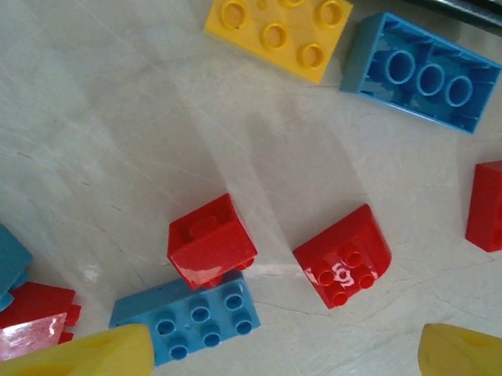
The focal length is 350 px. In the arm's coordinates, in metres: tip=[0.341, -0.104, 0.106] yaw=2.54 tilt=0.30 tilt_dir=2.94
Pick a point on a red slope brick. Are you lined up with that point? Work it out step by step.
Red slope brick: pixel (343, 255)
Where the gripper would land: (245, 250)
Error right in the image ≈ 0.049 m
Error up in the image ≈ -0.015 m
Image right, in the arm's axes = (cos(yaw), sin(yaw)) = (cos(2.54), sin(2.54)) = (-0.824, 0.566)
Image up, in the arm's axes = (-sin(yaw), cos(yaw)) = (-0.566, -0.824)
Move = error right · image right + error up · image up = 0.049 · (-0.824, 0.566) + (-0.015) · (-0.566, -0.824) = (-0.032, 0.040) m
New position = tip + move = (0.341, -0.104) + (-0.032, 0.040) = (0.309, -0.064) m
Length of the move = √((-0.032)² + 0.040²) = 0.051 m
Lined up (within 0.02 m)? 0.051 ≥ 0.02, so no
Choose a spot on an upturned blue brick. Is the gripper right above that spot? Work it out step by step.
Upturned blue brick: pixel (421, 71)
Where the gripper would land: (245, 250)
Error right in the image ≈ 0.078 m
Error up in the image ≈ 0.069 m
Image right, in the arm's axes = (cos(yaw), sin(yaw)) = (cos(2.54), sin(2.54)) = (-0.824, 0.566)
Image up, in the arm's axes = (-sin(yaw), cos(yaw)) = (-0.566, -0.824)
Move = error right · image right + error up · image up = 0.078 · (-0.824, 0.566) + 0.069 · (-0.566, -0.824) = (-0.103, -0.013) m
New position = tip + move = (0.341, -0.104) + (-0.103, -0.013) = (0.238, -0.117) m
Length of the move = √((-0.103)² + (-0.013)²) = 0.104 m
Lined up (within 0.02 m)? 0.104 ≥ 0.02, so no
